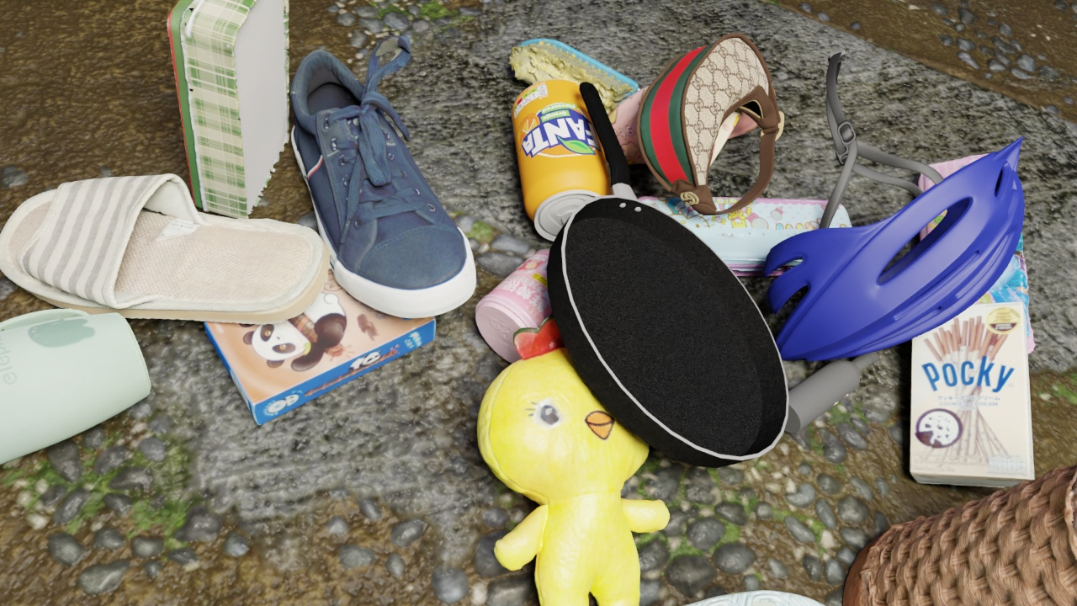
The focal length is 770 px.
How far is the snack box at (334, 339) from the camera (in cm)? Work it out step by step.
Edges: (249, 410), (436, 319)
Actual size across the line of sight: about 16.1 cm
Size in pixels = sqrt((436 - 249)^2 + (410 - 319)^2) = 208 px
Distance = focal length * actual size / size in pixels = 770 * 16.1 / 208 = 59.6 cm
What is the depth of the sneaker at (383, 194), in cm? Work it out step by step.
Edges: (332, 54), (410, 319)
Actual size across the line of sight: about 22.0 cm
Size in pixels = sqrt((410 - 332)^2 + (319 - 54)^2) = 276 px
Distance = focal length * actual size / size in pixels = 770 * 22.0 / 276 = 61.4 cm
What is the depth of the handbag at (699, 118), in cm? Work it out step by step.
Edges: (726, 34), (726, 212)
Actual size across the line of sight: about 15.8 cm
Size in pixels = 212 - 34 = 178 px
Distance = focal length * actual size / size in pixels = 770 * 15.8 / 178 = 68.3 cm
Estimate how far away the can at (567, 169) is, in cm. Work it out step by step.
Edges: (527, 88), (553, 240)
Actual size across the line of sight: about 14.2 cm
Size in pixels = sqrt((553 - 527)^2 + (240 - 88)^2) = 154 px
Distance = focal length * actual size / size in pixels = 770 * 14.2 / 154 = 71.0 cm
